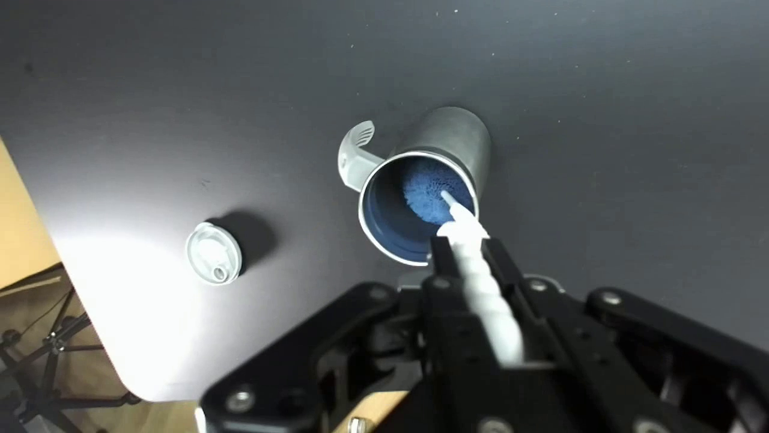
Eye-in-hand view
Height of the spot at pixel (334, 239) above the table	0 mm
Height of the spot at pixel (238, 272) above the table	16 mm
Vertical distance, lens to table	524 mm
